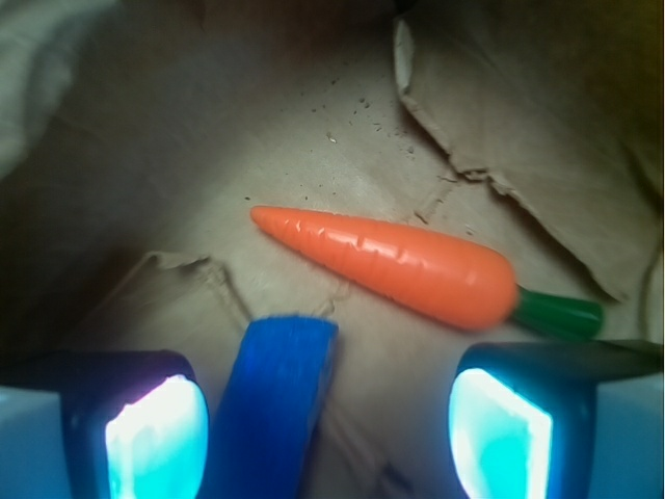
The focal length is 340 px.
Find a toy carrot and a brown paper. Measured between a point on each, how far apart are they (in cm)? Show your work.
Toy carrot: pixel (400, 266), depth ≈ 11.4 cm
Brown paper: pixel (343, 136), depth ≈ 14.2 cm
Offset in the image plane ≈ 5.6 cm
Depth offset = 14.2 − 11.4 = 2.8 cm
Straight-line distance = √(offset in the image plane² + depth offset²) = √(5.6² + 2.8²) = 6.3 cm
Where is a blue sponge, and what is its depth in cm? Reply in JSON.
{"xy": [272, 399], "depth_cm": 9.5}
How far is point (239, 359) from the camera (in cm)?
10.0
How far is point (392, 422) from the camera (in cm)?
12.0
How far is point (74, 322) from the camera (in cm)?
11.8
